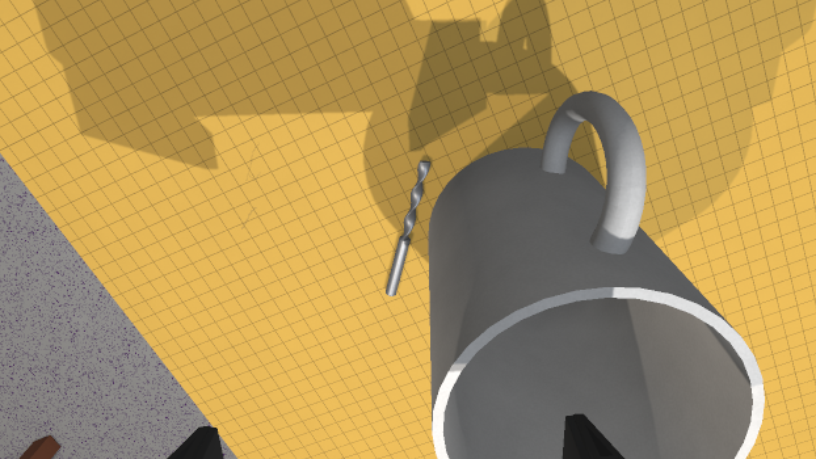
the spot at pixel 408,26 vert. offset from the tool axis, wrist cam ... Up 10 centimetres.
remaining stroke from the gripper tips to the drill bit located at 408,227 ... 11 centimetres.
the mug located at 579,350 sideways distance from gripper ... Right 8 centimetres.
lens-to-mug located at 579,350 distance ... 21 centimetres.
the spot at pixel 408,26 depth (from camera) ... 20 centimetres.
